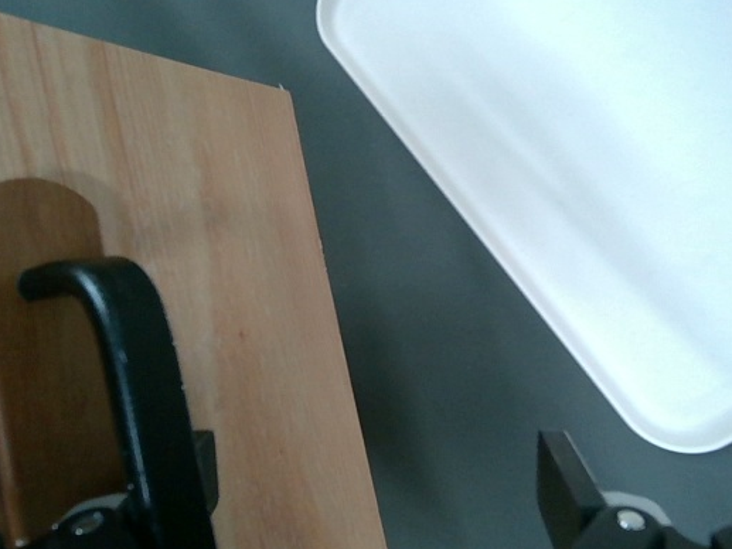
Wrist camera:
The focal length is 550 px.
1. Find the distance between the spot at [404, 303] and the camera.
(A) 66.2 centimetres
(B) 38.3 centimetres
(B) 38.3 centimetres
2. Relative to the black handle at pixel [139, 392], how far back does the spot at [102, 408] sit?
(A) 19.7 centimetres
(B) 10.8 centimetres
(C) 3.2 centimetres
(D) 5.9 centimetres
(C) 3.2 centimetres
3. Please report the distance between the lens and the spot at [94, 61].
(A) 16.5 centimetres
(B) 9.4 centimetres
(A) 16.5 centimetres
